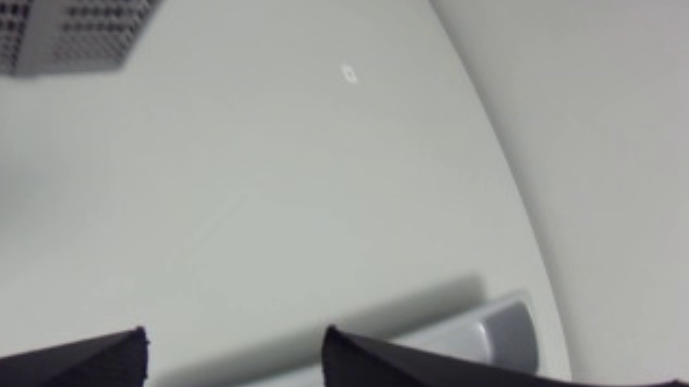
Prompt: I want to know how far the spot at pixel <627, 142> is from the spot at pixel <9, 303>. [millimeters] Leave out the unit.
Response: 650

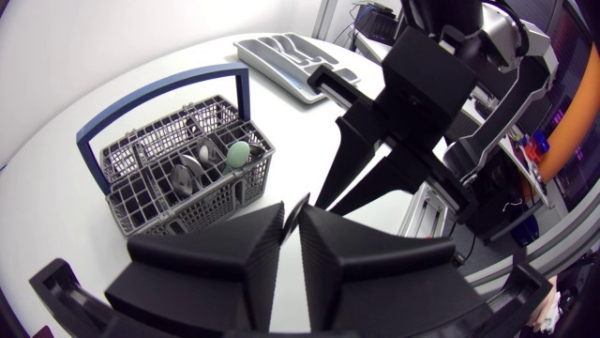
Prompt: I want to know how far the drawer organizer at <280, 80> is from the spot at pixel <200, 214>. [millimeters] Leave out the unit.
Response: 422

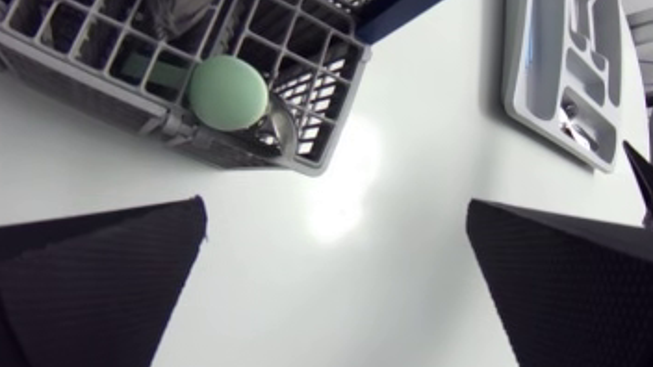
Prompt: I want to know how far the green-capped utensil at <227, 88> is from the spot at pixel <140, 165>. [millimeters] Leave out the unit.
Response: 141

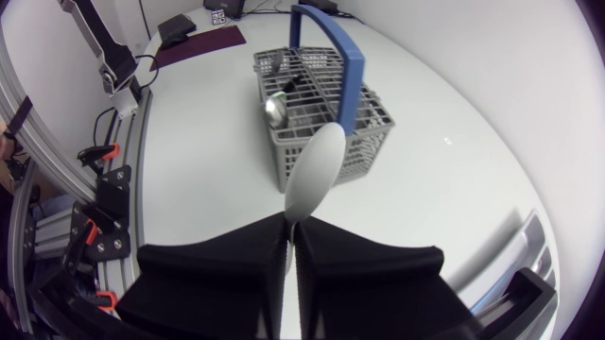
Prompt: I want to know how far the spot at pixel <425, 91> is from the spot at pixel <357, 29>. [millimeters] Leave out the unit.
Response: 454

